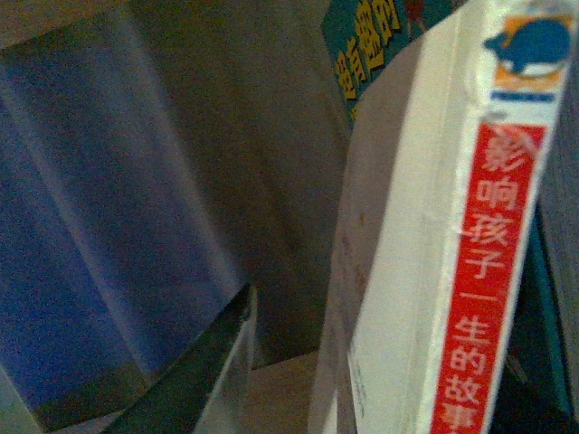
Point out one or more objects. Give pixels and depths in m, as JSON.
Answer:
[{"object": "teal cover", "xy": [370, 41], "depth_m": 0.162}]

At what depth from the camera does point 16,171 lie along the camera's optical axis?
391 mm

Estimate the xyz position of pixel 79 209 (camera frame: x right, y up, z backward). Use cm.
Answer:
(-23.6, 1.4, -40.4)

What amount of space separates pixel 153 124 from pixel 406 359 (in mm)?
378

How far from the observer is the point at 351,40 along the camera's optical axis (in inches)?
7.33

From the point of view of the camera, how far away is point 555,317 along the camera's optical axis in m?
0.100

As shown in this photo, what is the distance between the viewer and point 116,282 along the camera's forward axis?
42.9 centimetres

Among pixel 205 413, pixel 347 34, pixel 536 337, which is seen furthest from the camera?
pixel 347 34

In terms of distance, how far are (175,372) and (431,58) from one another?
7.8cm

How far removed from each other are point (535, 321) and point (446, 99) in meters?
0.078

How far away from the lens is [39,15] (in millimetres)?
246

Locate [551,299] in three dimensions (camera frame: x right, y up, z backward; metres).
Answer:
(0.072, -0.021, -0.098)

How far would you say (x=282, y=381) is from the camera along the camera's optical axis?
313 millimetres

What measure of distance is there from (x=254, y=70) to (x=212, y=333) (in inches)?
13.88

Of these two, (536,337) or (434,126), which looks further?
(536,337)

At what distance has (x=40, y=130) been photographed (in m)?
0.382

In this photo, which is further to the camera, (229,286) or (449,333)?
(229,286)

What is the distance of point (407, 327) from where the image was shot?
7.3cm
